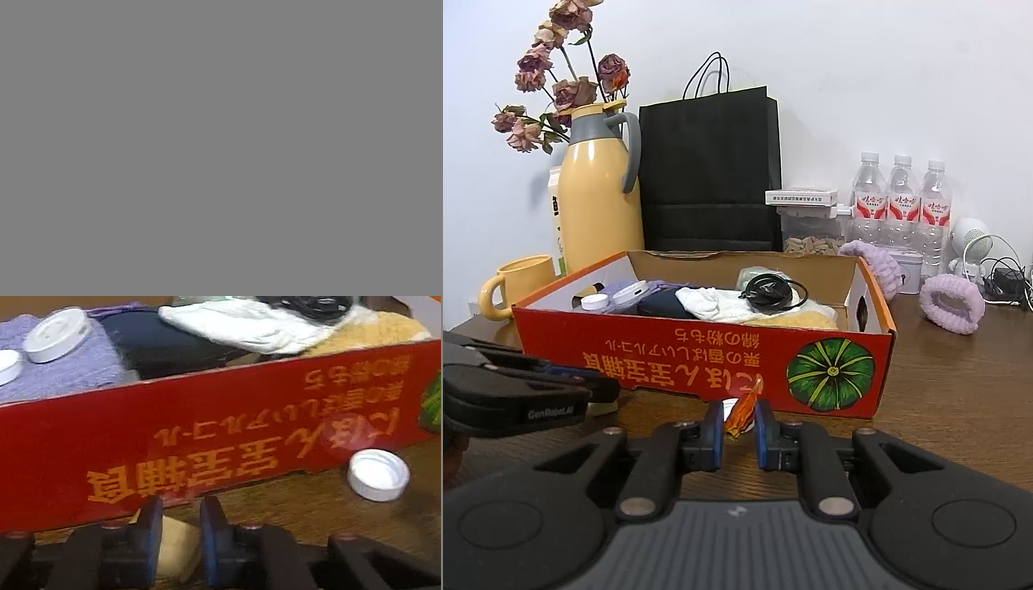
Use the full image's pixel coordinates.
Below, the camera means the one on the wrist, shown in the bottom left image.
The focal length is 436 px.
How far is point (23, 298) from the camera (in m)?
0.338
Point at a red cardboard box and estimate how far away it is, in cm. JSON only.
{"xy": [185, 458], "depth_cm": 17.6}
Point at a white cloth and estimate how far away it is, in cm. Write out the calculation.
Pixel: (237, 327)
Edge pixels: (174, 306), (320, 343)
Size in the image = sqrt((320 - 174)^2 + (343 - 306)^2) = 151 px
Physical size ≈ 8.4 cm
Depth = focal length * physical size / size in the image = 436 * 8.4 / 151 = 24.3 cm
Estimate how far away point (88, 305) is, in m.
0.357
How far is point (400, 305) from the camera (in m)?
0.287
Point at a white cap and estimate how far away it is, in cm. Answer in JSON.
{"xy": [377, 474], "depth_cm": 19.2}
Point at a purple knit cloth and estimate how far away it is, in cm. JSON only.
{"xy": [68, 371], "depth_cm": 20.4}
